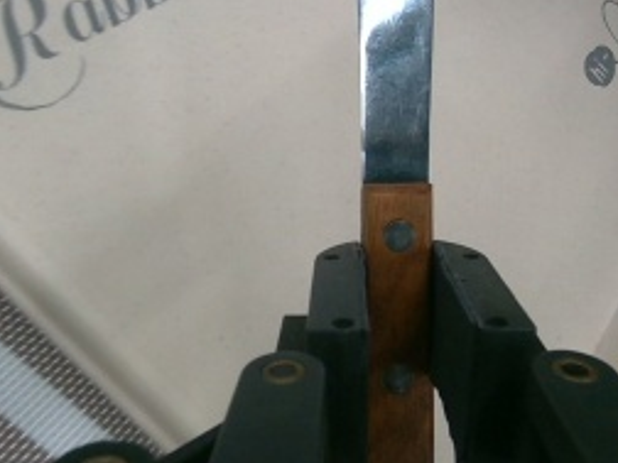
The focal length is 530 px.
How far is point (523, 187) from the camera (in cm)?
22.7
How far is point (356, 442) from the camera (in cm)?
7.4
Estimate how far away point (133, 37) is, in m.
0.163
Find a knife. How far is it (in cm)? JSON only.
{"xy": [391, 378], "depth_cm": 9.4}
